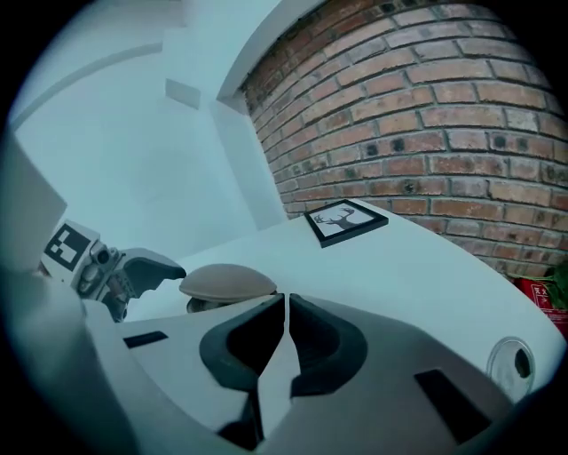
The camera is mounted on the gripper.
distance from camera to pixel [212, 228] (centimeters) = 66.3
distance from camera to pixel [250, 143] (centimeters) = 62.5
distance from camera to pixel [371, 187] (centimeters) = 37.8
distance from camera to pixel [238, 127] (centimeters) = 57.4
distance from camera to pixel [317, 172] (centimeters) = 50.1
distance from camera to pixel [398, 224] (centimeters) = 22.1
